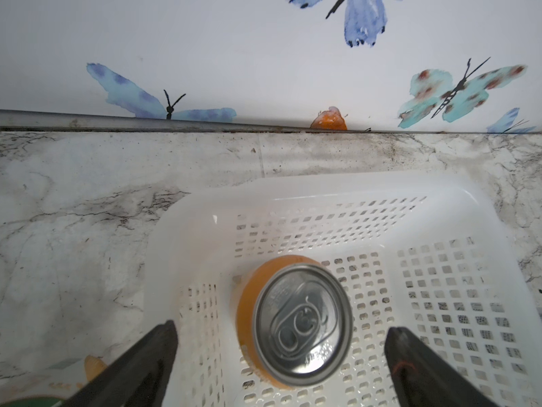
Along the viewing direction, how far away is point (68, 124)? I need it in cm. Reply in plain English.
=> Seen from the camera, point (68, 124) lies at a depth of 24.2 centimeters.
How far back from the lens is point (149, 212)? I need it in cm. Reply in plain English.
=> The z-distance from the camera to point (149, 212) is 22.8 centimeters.
How far is point (68, 124) located from point (351, 91)? I need it in cm. Reply in plain English.
=> As the crow flies, point (68, 124) to point (351, 91) is 30.2 centimeters.
Q: distance between point (502, 32) and point (48, 115)? I need it in cm. Reply in plain English.
=> The segment joining point (502, 32) and point (48, 115) has a length of 46.0 centimeters.
Is point (200, 132) at less than 20 centimeters from the camera? (yes/no)
=> No.
From where the camera sits, does point (48, 115) lie nearer than point (448, 275)? (yes/no)
=> No.
How far does the camera sit from point (502, 32)? I need it in cm. Reply in plain English.
=> The z-distance from the camera to point (502, 32) is 21.8 centimeters.
Find the distance between point (351, 91) and the camera. I need it in cm. Reply in plain English.
=> Point (351, 91) has a depth from the camera of 26.2 centimeters.
